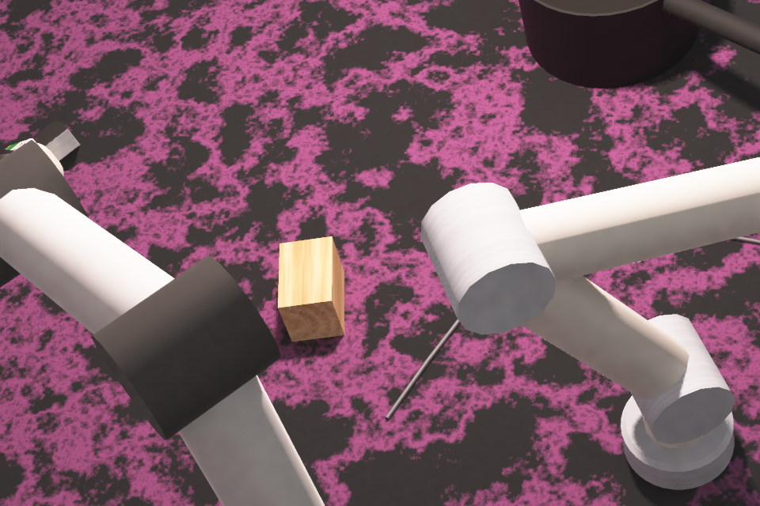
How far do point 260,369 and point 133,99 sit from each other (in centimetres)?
81.7

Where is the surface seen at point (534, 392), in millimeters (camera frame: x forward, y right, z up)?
(1244, 124, -112)

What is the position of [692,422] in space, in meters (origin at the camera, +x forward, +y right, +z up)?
(1.103, 0.223, -0.121)

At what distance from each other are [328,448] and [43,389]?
0.27 m

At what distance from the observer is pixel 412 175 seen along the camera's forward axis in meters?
1.41

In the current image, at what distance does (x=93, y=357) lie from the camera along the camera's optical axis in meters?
1.35

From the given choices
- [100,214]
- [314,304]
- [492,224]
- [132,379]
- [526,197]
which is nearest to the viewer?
[132,379]

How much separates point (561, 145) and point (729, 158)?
0.491 feet

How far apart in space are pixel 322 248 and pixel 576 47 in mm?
303

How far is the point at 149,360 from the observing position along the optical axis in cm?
74.7

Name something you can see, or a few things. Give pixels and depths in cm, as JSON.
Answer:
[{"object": "block", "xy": [311, 288], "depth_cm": 128.9}]

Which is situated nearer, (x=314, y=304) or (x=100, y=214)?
(x=314, y=304)

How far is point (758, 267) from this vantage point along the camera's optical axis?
1.28 meters

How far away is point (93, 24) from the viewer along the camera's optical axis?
1629 mm

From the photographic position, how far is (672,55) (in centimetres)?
142.0

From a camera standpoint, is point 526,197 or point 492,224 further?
point 526,197

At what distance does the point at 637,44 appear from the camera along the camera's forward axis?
138.8 cm

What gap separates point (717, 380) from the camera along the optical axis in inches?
42.73
